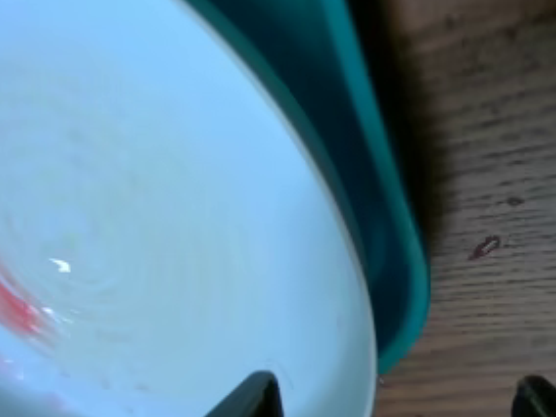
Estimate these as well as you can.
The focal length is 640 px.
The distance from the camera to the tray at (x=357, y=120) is 141 millimetres.
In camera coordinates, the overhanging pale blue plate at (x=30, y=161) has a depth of 185 millimetres.
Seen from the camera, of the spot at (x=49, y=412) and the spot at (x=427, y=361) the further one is the spot at (x=49, y=412).
